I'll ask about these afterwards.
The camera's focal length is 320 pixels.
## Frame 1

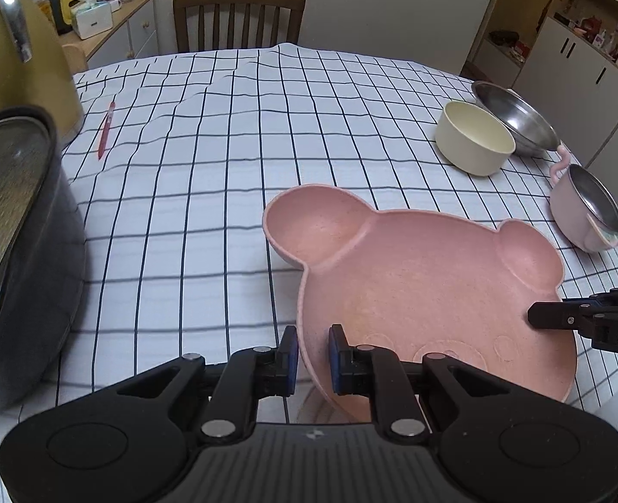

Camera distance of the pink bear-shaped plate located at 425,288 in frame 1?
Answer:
about 20.4cm
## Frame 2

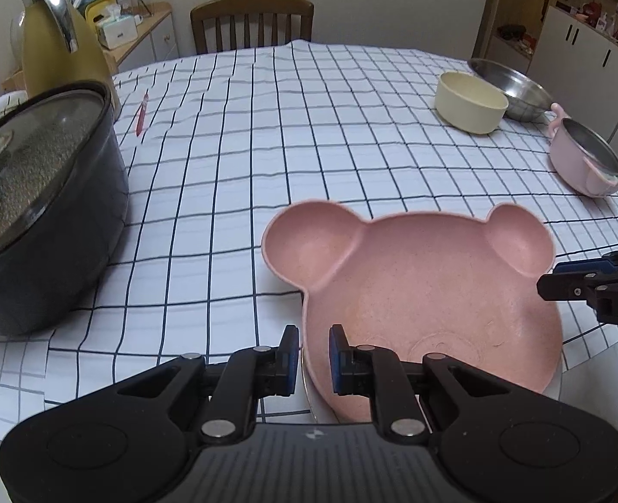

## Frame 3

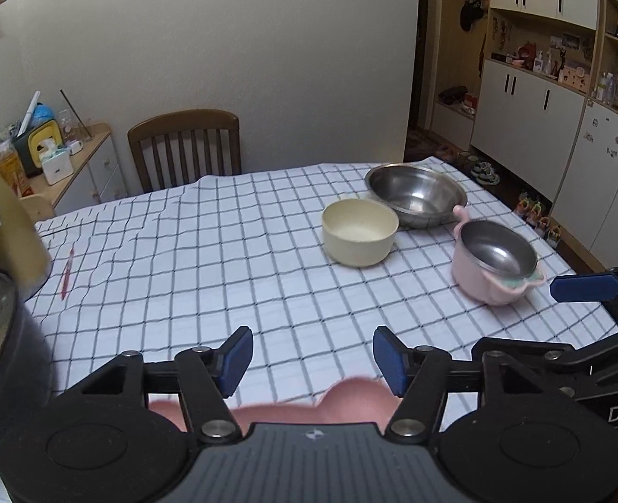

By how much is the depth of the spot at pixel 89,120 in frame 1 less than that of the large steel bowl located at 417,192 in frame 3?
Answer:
24.3cm
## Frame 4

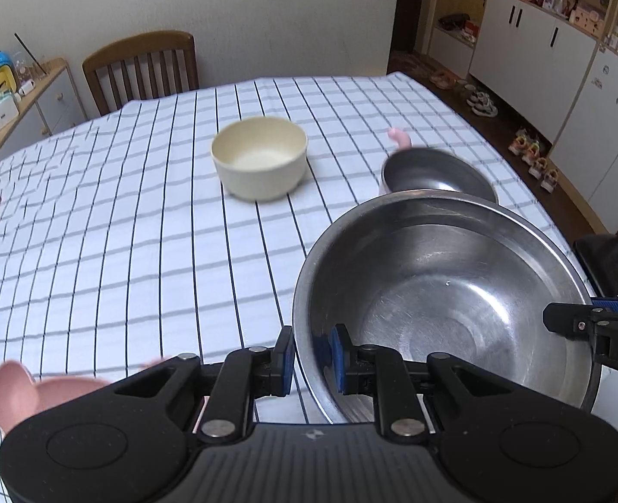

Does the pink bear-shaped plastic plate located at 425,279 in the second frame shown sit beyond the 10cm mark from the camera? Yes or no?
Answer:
yes
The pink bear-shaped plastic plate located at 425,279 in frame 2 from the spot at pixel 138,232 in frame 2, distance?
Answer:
about 26.7cm
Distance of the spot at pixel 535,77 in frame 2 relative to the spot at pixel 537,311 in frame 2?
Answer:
about 278.6cm
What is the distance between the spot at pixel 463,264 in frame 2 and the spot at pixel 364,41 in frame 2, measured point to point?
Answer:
about 124.9cm
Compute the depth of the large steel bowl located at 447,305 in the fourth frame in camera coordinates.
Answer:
about 20.0cm
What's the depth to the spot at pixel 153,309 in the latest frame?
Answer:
about 28.9cm
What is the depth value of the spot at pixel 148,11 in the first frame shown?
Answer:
about 73.8cm
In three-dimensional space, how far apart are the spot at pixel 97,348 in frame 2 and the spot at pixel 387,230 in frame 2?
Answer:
about 24.9cm
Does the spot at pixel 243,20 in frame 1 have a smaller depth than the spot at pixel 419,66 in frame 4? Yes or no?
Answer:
yes
